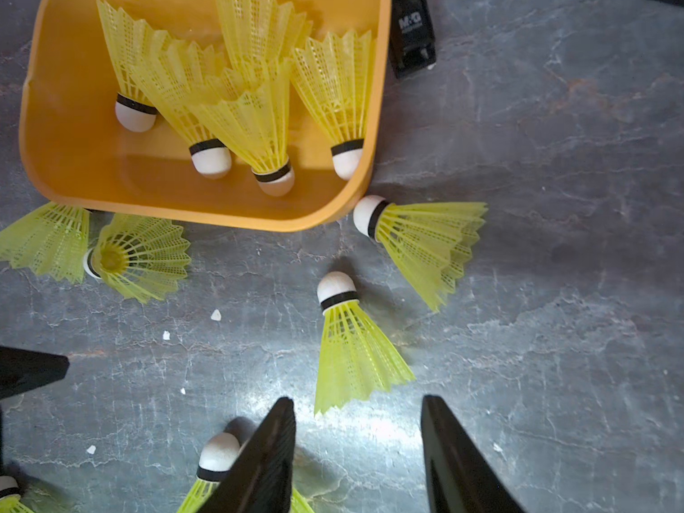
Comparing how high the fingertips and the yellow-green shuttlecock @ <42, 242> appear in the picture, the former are lower.
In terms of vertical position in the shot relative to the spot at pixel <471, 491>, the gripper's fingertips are further up.
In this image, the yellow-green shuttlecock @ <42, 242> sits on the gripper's left.
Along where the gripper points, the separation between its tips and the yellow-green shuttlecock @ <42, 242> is 0.141 metres.
